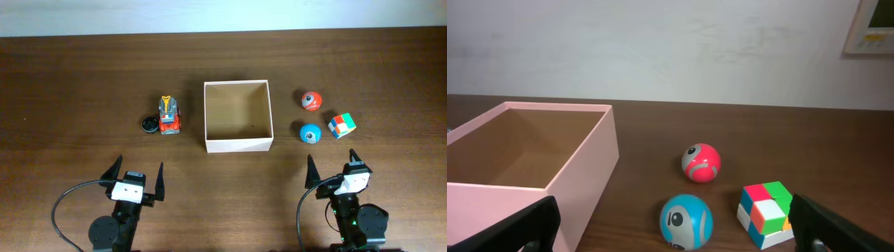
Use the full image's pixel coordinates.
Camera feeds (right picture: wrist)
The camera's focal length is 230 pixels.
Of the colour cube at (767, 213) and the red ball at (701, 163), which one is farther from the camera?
red ball
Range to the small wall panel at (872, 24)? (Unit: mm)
483
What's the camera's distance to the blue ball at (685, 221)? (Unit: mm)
232
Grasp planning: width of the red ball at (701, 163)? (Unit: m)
0.059
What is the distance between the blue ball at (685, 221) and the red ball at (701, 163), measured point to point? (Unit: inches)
4.3
